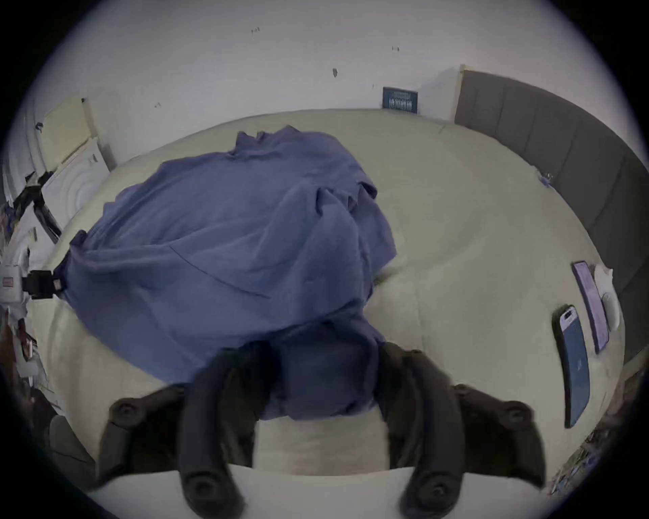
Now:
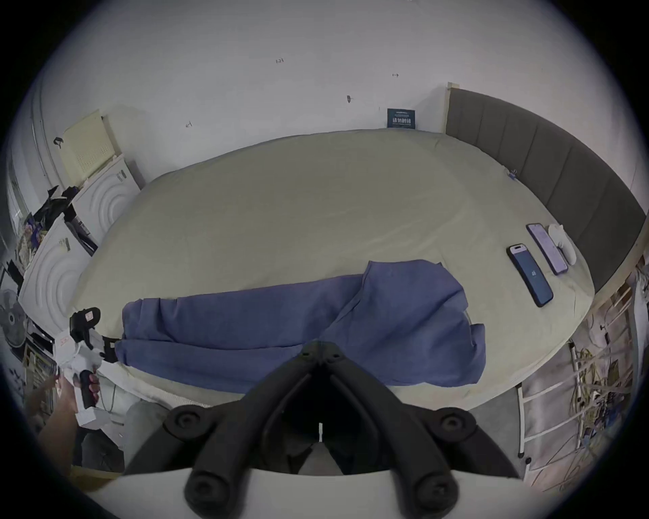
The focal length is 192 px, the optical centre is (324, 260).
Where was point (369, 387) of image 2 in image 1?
on the gripper
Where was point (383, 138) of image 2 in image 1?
[371, 116]
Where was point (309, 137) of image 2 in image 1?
[281, 115]
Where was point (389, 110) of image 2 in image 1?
[386, 90]
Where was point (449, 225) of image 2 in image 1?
[457, 262]
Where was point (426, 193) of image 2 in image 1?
[417, 188]
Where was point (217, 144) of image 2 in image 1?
[185, 125]
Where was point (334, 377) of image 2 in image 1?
on the gripper
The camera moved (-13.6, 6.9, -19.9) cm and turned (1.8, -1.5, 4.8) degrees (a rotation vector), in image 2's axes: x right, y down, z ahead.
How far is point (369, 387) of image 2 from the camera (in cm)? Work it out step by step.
Match in image 1: it moves with the camera, so can't triangulate
Depth ~ 6.3 cm
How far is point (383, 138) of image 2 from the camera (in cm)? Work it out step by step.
Match in image 1: (371, 116)
Lens distortion: too large to triangulate
Depth ~ 74.3 cm
